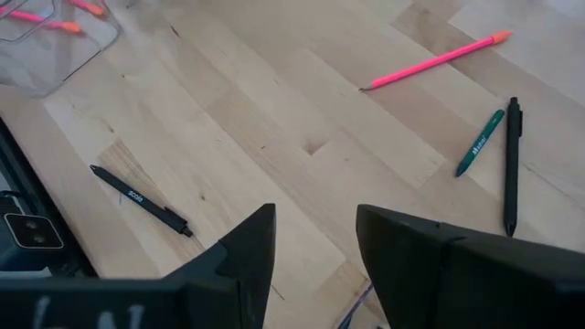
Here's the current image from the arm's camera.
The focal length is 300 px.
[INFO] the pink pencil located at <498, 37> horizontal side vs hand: Right
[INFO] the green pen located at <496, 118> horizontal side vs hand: Right
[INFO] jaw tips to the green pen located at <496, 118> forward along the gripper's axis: 21 cm
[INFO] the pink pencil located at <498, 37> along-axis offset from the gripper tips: 27 cm
